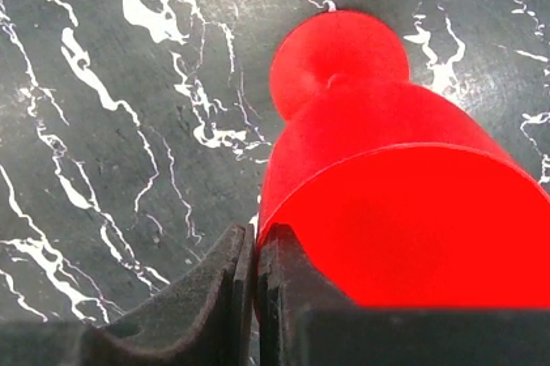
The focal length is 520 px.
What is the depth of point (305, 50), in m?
0.266
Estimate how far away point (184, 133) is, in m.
0.311
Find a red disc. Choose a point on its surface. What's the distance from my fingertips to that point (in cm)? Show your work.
Where the fingertips would meet: pixel (256, 232), depth: about 14.9 cm
Red disc: pixel (340, 42), depth: about 26.3 cm
Ahead = object depth - fingertip depth = 26.3 - 14.9 = 11.4 cm
Right of the fingertips: about 3.7 cm
Down from the fingertips: about -8.4 cm
Distance = sqrt(ahead^2 + right^2 + down^2) = sqrt(11.4^2 + 3.7^2 + (-8.4)^2) = 14.6 cm
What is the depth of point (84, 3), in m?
0.285
